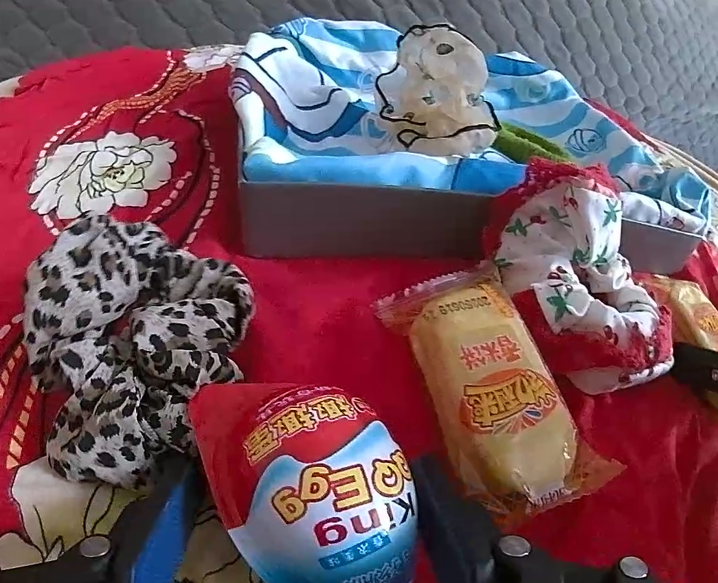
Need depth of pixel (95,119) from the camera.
Its depth is about 23.5 cm.
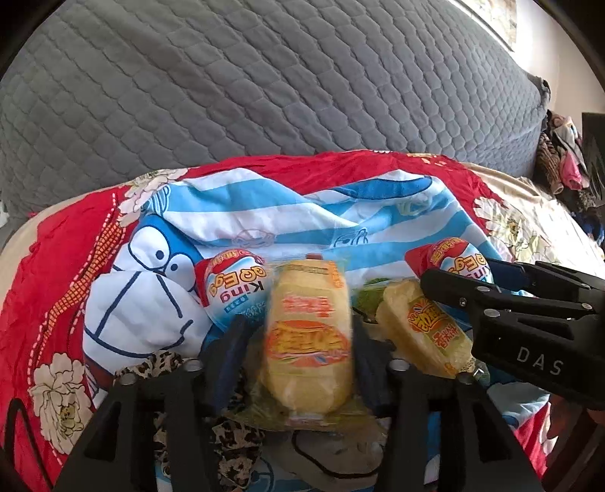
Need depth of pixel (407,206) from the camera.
Its depth is about 20.1 cm.
